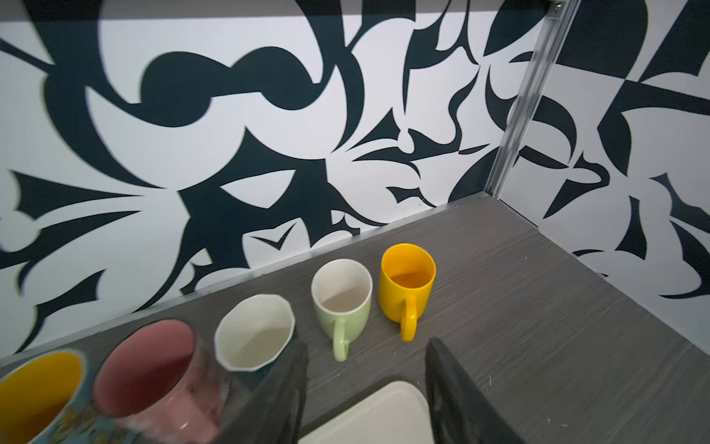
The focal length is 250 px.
(1) If the gripper's lateral error is its position minus the pink mug located at <178, 383>'s, with leftward positive in the camera view, is that error negative or positive?
(A) negative
(B) positive
Solution: (A) negative
(2) If the yellow mug located at <408, 275> slid a bit leftward in the camera's view, would the room between it and the gripper become larger or smaller?
(A) larger
(B) smaller
Solution: (B) smaller
(3) From the camera's view, a person staring at the yellow mug located at <408, 275> hears 'look at the pink mug located at <178, 383>'. Which way do they turn, left or right?
(A) left
(B) right
Solution: (A) left
